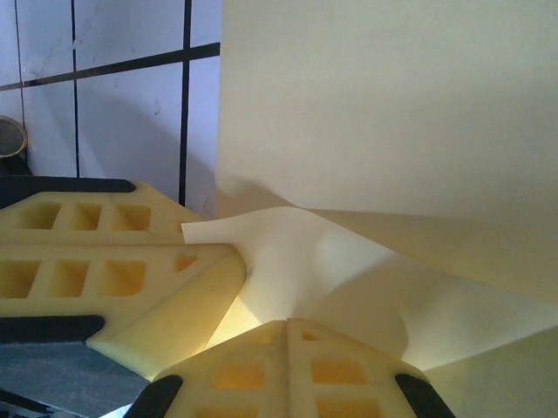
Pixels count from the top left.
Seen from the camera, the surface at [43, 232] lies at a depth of 9 cm.
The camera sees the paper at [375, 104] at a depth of 7 cm.
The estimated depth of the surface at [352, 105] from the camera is 8 cm.
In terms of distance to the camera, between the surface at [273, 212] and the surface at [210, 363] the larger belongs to the surface at [273, 212].
